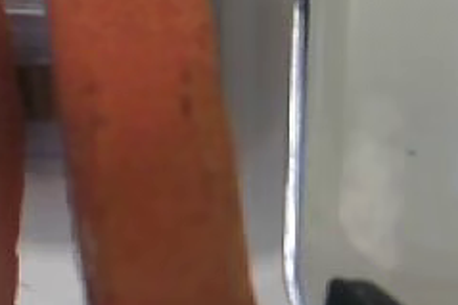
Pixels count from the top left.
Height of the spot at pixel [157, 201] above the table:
9.0 cm.
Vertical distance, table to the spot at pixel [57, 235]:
0.0 cm.
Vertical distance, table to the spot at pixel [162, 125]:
8.5 cm.
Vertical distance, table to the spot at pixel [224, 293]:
9.1 cm.
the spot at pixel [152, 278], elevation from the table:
9.4 cm.
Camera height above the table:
17.2 cm.
